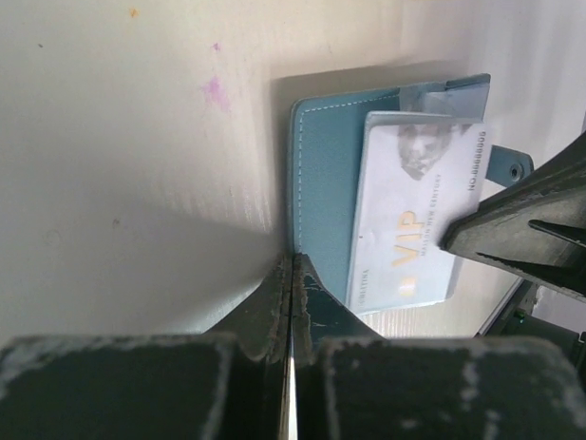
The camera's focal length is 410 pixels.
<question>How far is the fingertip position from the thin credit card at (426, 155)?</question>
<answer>approximately 0.067 m</answer>
